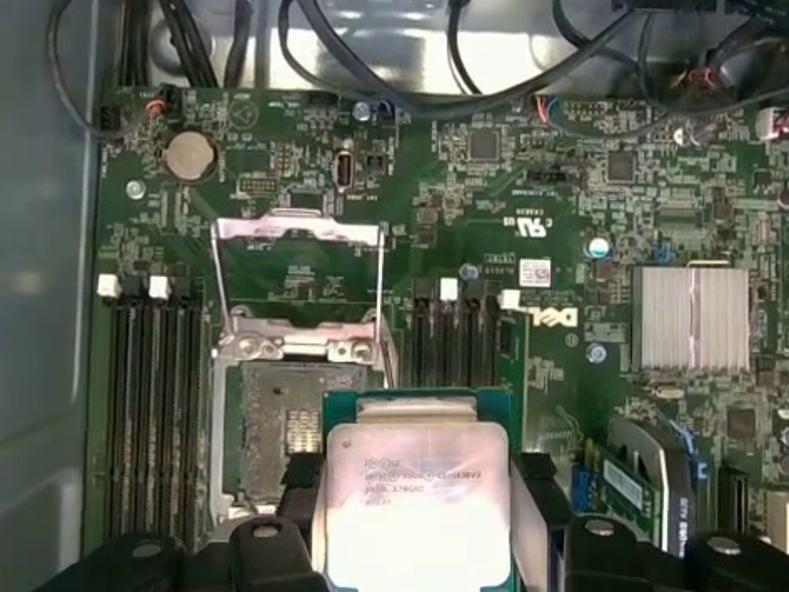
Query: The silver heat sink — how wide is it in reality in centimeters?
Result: Approx. 4.6 cm.
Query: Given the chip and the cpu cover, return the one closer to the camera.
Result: The chip.
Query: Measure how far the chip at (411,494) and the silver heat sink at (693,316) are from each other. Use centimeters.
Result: Approx. 16.4 cm.
